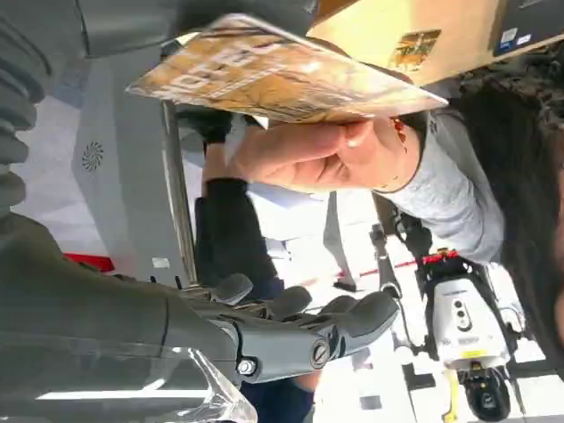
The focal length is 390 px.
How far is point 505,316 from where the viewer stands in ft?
5.675

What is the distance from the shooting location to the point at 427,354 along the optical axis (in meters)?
1.785

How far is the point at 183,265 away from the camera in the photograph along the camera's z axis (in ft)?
3.894

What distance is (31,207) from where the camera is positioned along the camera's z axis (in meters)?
2.820

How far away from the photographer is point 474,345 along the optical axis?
1.665m

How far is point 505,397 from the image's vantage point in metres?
1.740
